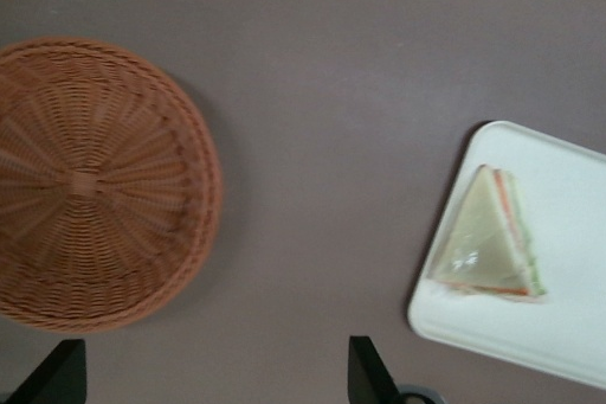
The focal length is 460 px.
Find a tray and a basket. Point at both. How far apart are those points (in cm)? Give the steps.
Tray: pixel (598, 309), depth ≈ 55.0 cm
Basket: pixel (66, 181), depth ≈ 48.2 cm
Difference in the image plane ≈ 62.8 cm
Depth difference = 55.0 − 48.2 = 6.8 cm
Distance = √(difference in the image plane² + depth difference²) = √(62.8² + 6.8²) = 63.2 cm
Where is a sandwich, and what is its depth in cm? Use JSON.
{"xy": [488, 252], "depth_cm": 51.6}
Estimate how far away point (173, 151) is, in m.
0.48
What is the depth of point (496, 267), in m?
0.51
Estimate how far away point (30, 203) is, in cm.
48.1
